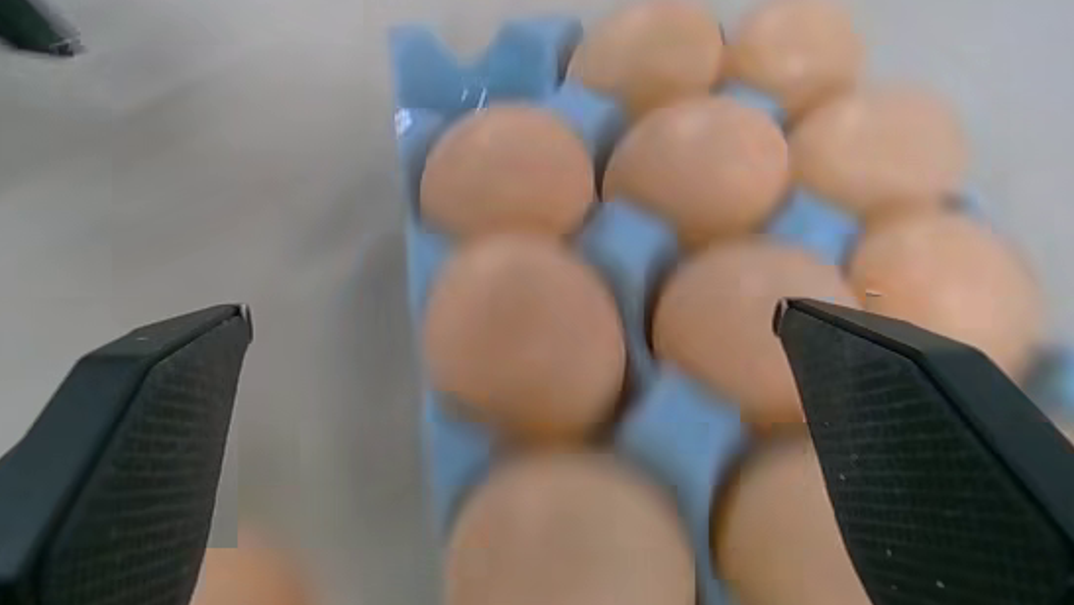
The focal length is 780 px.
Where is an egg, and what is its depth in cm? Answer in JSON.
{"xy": [570, 558], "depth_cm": 12.4}
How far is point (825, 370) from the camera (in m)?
0.091
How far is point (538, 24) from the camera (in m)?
0.227
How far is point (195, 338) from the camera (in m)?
0.085
